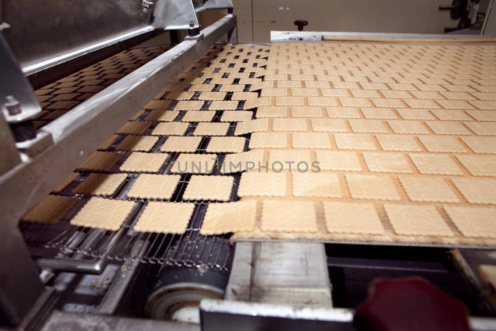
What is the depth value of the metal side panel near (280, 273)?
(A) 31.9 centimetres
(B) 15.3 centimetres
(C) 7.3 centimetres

A

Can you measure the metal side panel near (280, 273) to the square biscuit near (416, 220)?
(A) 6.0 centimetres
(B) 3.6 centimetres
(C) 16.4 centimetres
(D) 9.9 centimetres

C

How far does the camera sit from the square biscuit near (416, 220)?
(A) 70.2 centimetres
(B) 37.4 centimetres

B

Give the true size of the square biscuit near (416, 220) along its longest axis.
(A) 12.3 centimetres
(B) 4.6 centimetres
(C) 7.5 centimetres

C

